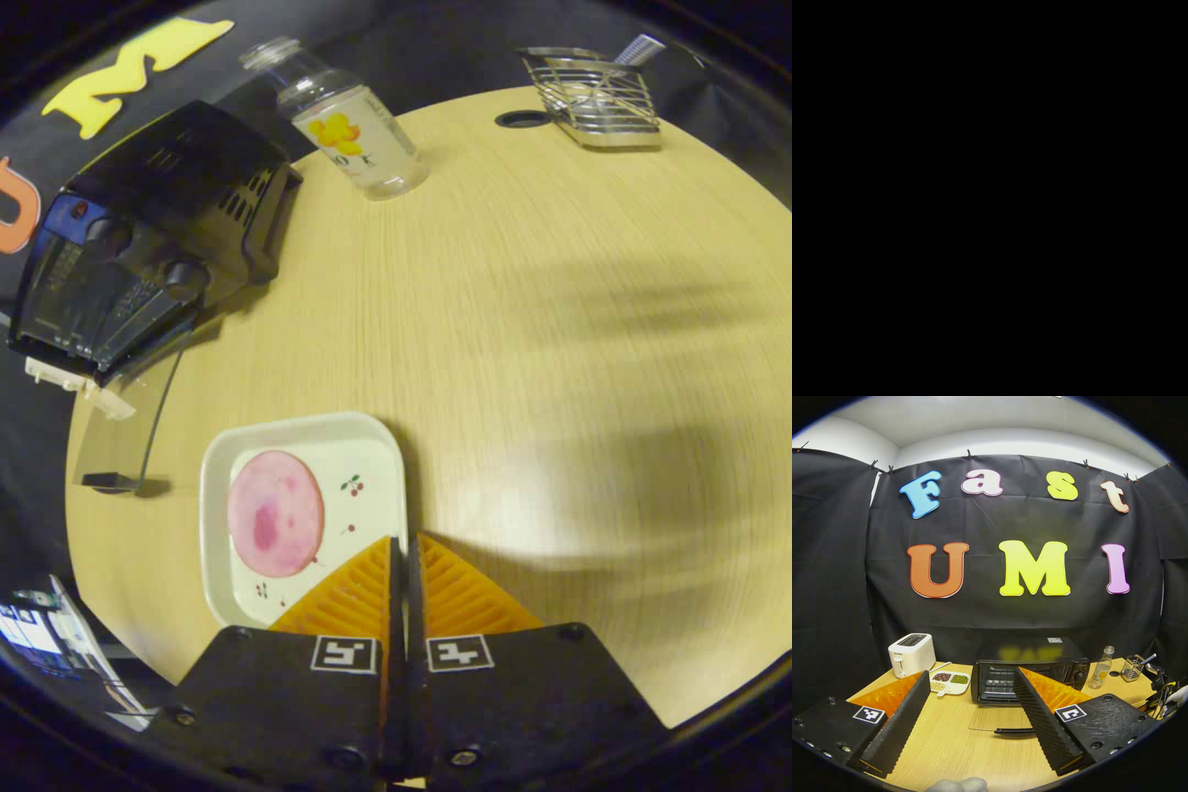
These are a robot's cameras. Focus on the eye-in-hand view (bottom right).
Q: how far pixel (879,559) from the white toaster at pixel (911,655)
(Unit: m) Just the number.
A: 0.540
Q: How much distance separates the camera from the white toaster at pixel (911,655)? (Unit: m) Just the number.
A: 0.504
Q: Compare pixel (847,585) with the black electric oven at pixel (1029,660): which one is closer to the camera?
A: black electric oven at pixel (1029,660)
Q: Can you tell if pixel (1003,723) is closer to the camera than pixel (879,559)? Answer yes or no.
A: yes
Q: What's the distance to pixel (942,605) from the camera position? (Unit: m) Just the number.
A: 0.758
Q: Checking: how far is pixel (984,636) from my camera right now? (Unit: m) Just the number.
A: 0.747
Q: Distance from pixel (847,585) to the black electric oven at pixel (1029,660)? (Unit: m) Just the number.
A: 0.787
